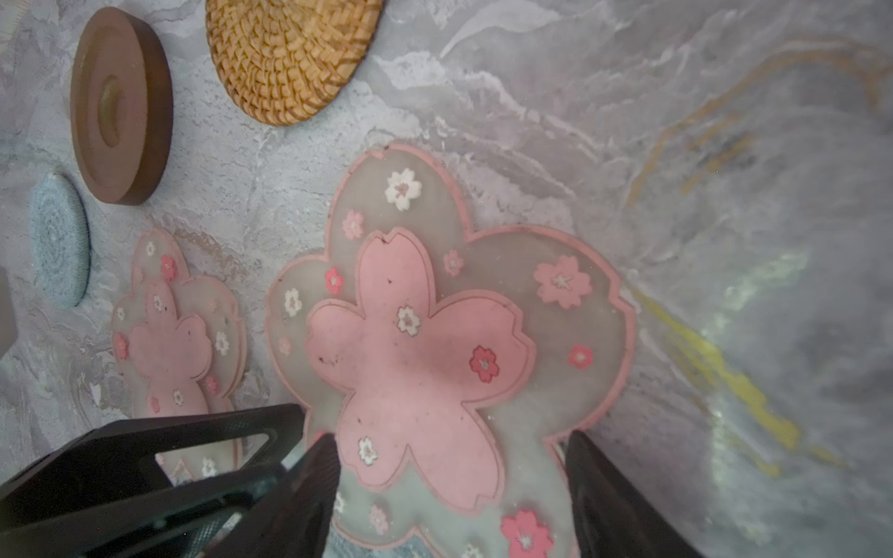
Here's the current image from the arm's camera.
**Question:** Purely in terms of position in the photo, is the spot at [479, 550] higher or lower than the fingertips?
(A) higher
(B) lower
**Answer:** (B)

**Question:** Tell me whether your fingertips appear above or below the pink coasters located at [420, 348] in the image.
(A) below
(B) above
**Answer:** (A)

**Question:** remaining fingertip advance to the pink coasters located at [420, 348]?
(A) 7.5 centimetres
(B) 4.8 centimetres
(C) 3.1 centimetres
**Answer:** (C)

